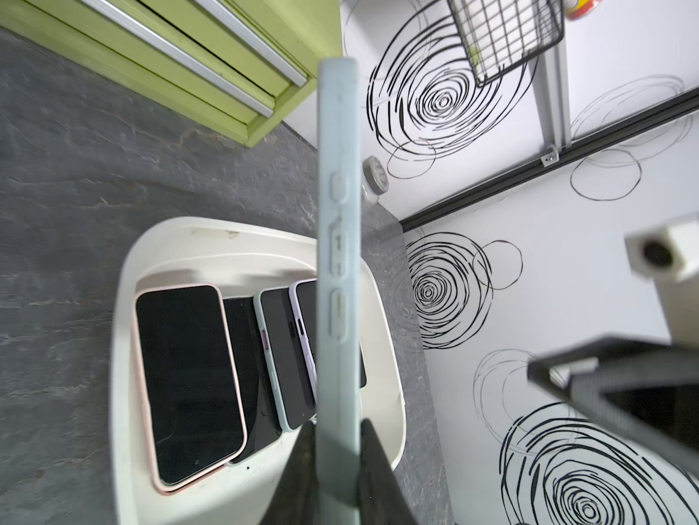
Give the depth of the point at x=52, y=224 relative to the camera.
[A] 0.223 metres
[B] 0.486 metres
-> [A]
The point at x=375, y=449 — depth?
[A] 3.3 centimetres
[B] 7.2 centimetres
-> [B]
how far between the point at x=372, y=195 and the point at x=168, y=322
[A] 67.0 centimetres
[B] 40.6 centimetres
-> [B]
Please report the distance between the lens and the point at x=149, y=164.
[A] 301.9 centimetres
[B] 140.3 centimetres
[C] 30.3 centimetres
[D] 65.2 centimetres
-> [C]
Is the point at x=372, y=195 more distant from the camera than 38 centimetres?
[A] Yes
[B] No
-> [A]
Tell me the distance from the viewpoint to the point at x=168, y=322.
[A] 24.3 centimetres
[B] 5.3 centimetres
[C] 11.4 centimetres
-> [A]
